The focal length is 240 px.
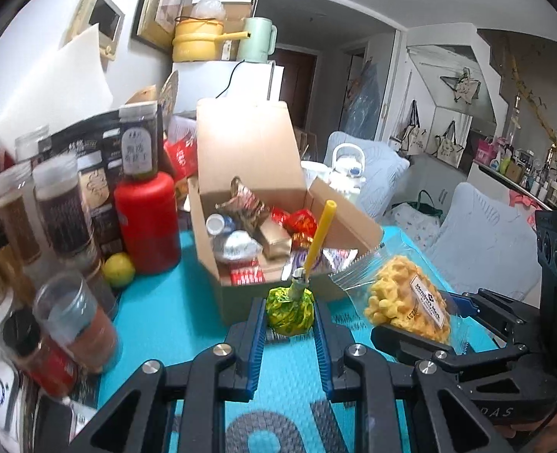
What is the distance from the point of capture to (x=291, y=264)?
0.410m

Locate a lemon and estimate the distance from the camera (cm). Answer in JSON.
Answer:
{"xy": [117, 269], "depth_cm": 30.3}

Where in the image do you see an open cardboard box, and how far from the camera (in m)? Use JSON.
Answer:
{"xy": [249, 290], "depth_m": 0.267}

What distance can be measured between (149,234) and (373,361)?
0.343m

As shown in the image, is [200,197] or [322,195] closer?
[200,197]

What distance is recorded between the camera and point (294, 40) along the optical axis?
107.62 inches

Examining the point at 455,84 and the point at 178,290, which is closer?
the point at 178,290

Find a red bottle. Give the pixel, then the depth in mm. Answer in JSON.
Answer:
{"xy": [148, 222], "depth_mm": 310}

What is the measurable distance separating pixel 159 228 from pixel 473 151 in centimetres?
304.0

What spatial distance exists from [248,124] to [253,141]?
1.94 inches

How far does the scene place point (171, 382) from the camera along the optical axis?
61 mm

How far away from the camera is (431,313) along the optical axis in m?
0.127

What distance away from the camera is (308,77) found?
338.4 cm

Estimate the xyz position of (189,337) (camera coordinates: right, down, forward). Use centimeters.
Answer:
(-11.9, 14.4, 27.2)

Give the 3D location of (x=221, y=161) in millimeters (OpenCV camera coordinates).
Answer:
(-114, -132, 455)

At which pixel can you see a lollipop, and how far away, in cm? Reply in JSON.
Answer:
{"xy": [290, 315], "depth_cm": 10.1}

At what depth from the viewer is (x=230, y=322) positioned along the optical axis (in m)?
0.293

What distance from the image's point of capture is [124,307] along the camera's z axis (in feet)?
0.949

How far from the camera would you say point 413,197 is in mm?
2062

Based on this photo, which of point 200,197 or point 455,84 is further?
point 455,84
